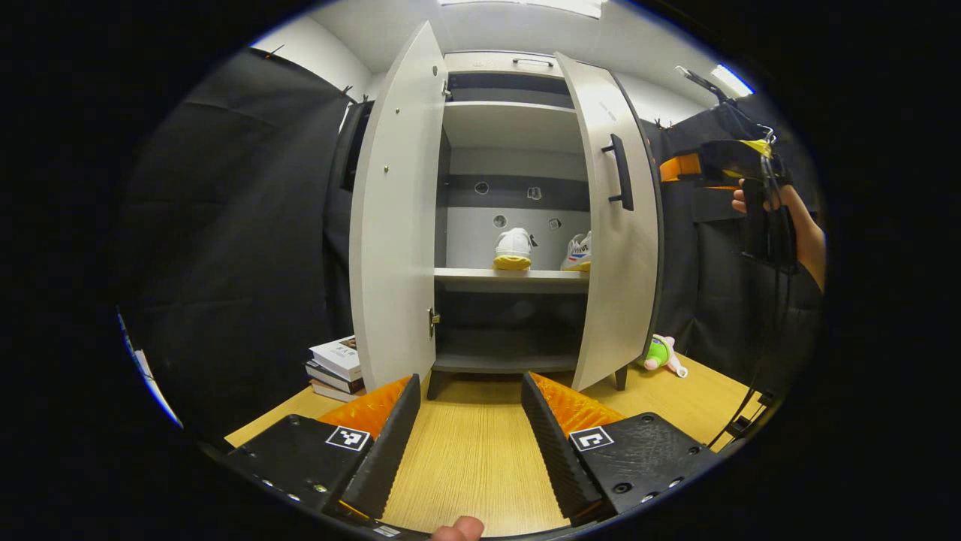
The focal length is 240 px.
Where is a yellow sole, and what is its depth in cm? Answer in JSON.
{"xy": [505, 261], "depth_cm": 40.9}
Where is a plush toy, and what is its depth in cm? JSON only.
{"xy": [662, 355], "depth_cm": 48.4}
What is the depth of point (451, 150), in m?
0.68
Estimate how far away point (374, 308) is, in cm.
22.2
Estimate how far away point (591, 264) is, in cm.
32.0
